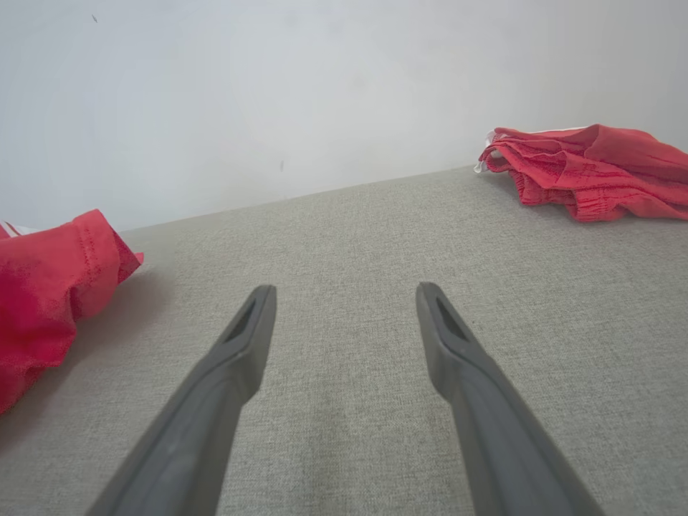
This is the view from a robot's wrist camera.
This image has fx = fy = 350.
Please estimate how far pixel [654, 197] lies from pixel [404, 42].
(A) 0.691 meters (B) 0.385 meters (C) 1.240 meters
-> B
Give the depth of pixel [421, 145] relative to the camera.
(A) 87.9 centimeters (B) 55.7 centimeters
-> B
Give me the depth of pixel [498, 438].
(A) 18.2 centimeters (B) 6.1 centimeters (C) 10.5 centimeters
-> B
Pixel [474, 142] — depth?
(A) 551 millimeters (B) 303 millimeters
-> A
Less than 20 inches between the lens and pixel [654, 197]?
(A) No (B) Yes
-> B
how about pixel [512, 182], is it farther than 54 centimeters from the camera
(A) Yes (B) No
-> B
